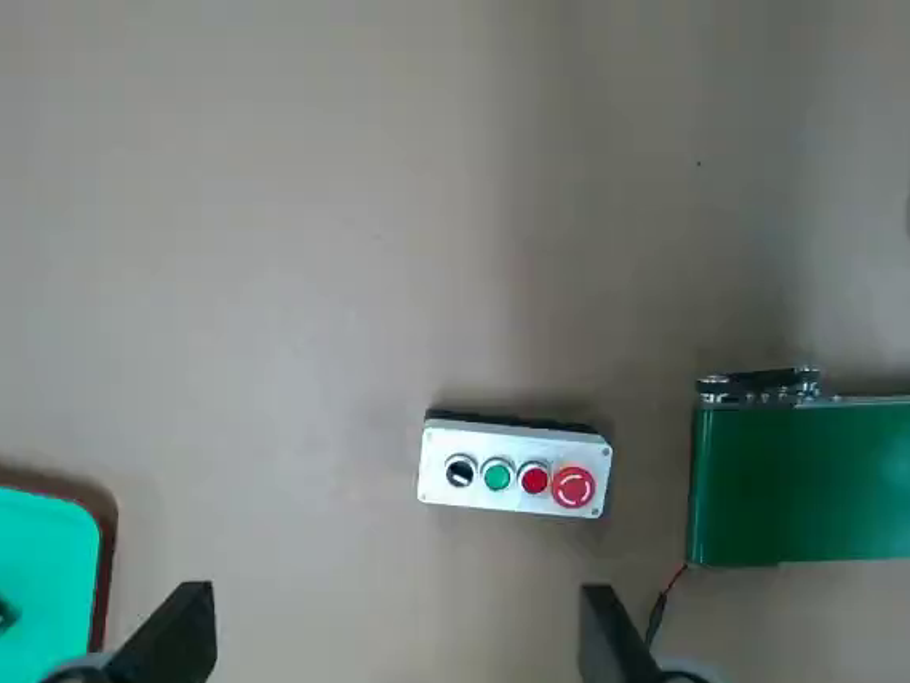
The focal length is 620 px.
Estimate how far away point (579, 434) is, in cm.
57.1
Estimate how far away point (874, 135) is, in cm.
55.7
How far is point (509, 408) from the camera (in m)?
0.613
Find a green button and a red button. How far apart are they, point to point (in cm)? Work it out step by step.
Green button: pixel (498, 475), depth ≈ 54.8 cm
Red button: pixel (571, 483), depth ≈ 54.2 cm
Difference in the image plane ≈ 6.4 cm
Depth difference = 54.8 - 54.2 = 0.6 cm
Distance = √(difference in the image plane² + depth difference²) = √(6.4² + 0.6²) = 6.4 cm
